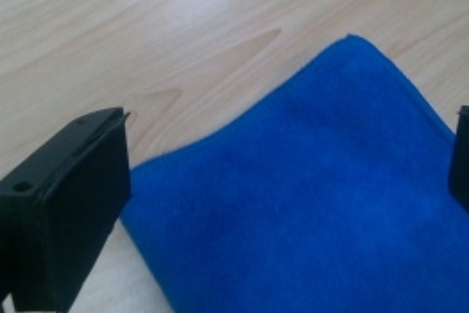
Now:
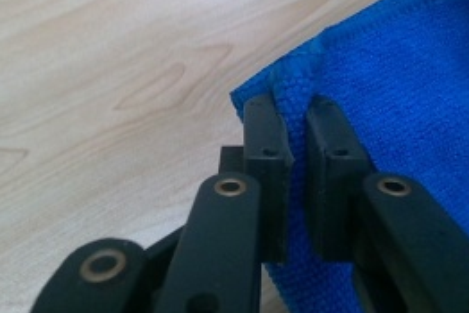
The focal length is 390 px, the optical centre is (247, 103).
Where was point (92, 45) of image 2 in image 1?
[49, 96]
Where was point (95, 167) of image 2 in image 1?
hidden
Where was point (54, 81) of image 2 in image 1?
[13, 133]
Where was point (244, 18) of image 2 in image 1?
[192, 63]
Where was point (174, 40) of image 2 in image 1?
[127, 87]
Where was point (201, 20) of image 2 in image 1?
[152, 67]
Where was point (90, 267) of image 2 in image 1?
on the gripper
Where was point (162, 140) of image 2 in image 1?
hidden
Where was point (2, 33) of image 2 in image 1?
out of view
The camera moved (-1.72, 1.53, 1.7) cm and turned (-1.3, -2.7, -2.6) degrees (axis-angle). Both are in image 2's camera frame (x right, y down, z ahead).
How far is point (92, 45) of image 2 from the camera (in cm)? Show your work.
Match in image 1: (49, 96)
Lens distortion: small
Without the rotation = (49, 96) rotated by (1.3, 2.7, 2.6) degrees = (72, 79)
Shift in y = 79 - 45 = 34 px
Pixels from centre = 79 - 103 = -24 px
Depth = (focal length × move down - pixels from centre × move ahead) / shift = (390 × 1.53 - (-24) × 1.7) / 34 = (596.7 - (-40.8)) / 34 = 637.5 / 34 = 18.8 cm
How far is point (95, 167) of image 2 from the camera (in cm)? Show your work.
Match in image 1: hidden, so can't triangulate
Estimated depth ≈ 15.3 cm
